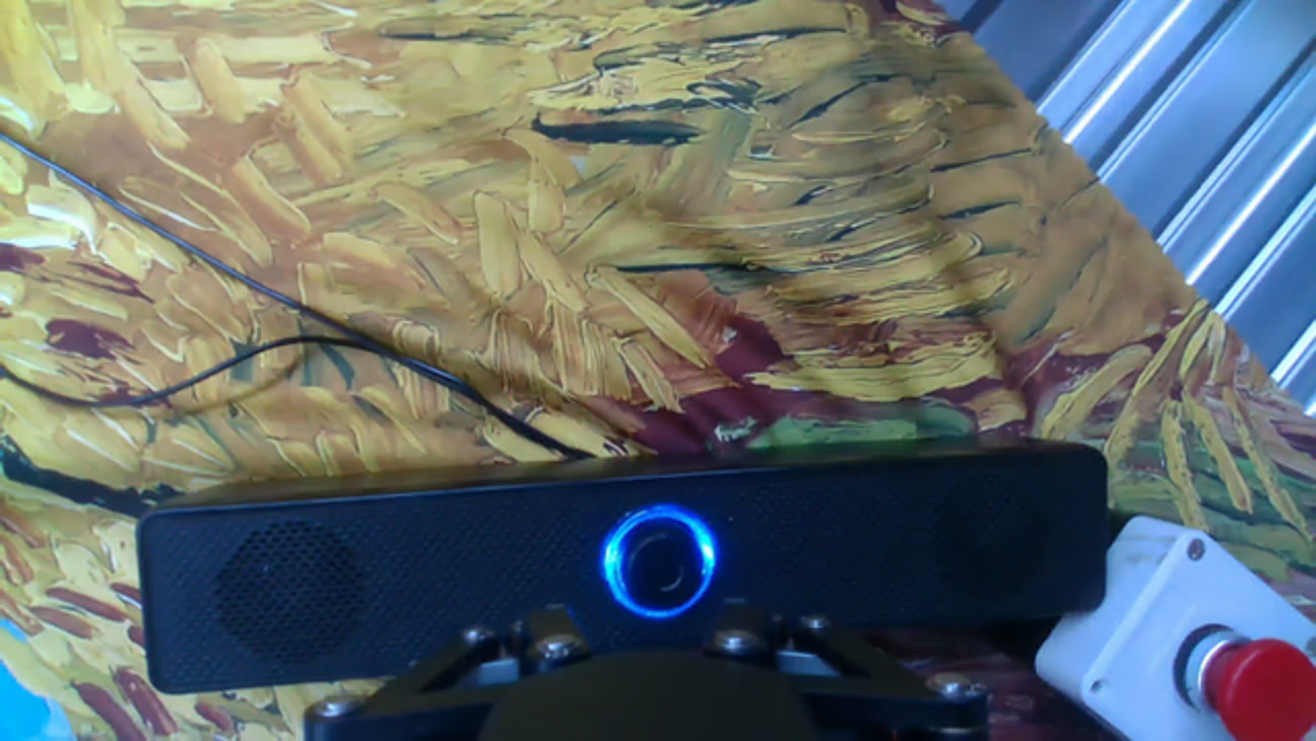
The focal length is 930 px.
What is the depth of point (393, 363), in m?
0.346
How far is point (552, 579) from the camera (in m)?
0.302
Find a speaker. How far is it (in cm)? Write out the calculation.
Pixel: (317, 577)
Opposite edges: (143, 594), (1104, 511)
Apparent span = √((1104 − 143)² + (594 − 511)²) = 965 px
Real span ≈ 31.8 cm
Distance = focal length × real span / apparent span = 930 × 31.8 / 965 = 30.6 cm
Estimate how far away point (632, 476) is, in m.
0.305
